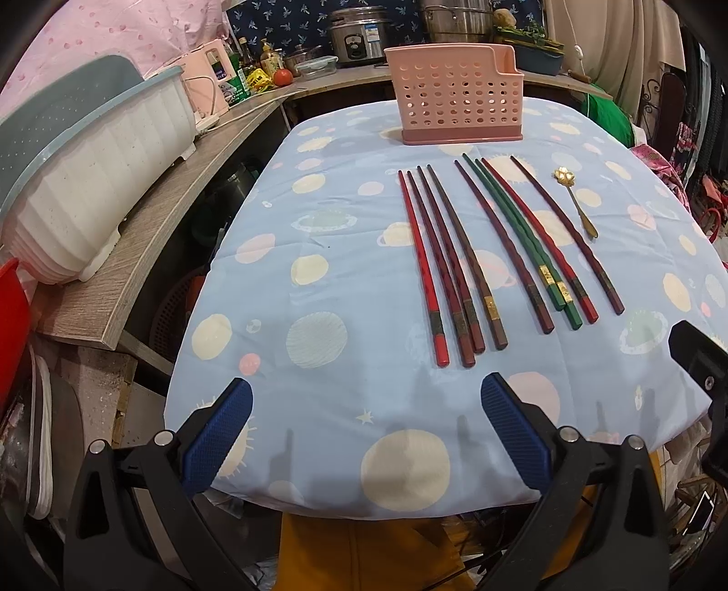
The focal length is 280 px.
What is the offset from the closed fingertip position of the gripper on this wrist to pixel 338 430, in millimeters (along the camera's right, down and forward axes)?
(-16, 50, 30)

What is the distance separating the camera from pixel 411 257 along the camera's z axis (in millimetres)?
231

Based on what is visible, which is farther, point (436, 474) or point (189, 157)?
point (189, 157)

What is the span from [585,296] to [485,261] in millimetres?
90

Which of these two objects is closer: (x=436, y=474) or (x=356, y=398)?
(x=436, y=474)

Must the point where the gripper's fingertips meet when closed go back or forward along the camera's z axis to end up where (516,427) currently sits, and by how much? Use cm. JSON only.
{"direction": "back", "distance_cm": 5.3}

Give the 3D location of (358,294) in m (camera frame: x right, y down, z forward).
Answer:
(-0.005, 0.000, 0.219)

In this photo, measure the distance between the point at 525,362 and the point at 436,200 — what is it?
0.599 ft

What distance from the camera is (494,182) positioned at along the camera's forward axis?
26.7cm

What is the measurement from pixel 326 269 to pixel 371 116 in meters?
0.40

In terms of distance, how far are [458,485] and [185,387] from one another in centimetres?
22.3

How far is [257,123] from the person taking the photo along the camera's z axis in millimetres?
443

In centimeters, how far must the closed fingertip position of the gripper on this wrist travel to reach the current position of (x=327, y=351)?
7.0

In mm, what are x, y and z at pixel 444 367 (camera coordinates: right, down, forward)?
(51, 46, 171)

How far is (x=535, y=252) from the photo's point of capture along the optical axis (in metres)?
0.20

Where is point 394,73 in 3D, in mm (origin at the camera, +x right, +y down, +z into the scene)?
(38, -283, 273)

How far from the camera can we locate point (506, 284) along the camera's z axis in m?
0.20

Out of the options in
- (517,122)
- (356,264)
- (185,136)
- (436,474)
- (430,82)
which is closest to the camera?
(436,474)

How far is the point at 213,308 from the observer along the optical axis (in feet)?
0.80

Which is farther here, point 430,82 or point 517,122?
point 517,122

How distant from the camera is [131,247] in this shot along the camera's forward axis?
0.24 meters

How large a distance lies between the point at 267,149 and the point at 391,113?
42.5 centimetres

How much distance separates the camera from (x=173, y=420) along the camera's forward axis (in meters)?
0.18

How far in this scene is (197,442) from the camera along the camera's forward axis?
0.07 m

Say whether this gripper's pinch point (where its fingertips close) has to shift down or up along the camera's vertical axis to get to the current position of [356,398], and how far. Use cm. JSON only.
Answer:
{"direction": "down", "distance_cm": 3.2}

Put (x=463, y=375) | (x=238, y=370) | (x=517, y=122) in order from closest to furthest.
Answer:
1. (x=463, y=375)
2. (x=238, y=370)
3. (x=517, y=122)

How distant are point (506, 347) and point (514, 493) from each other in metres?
0.10
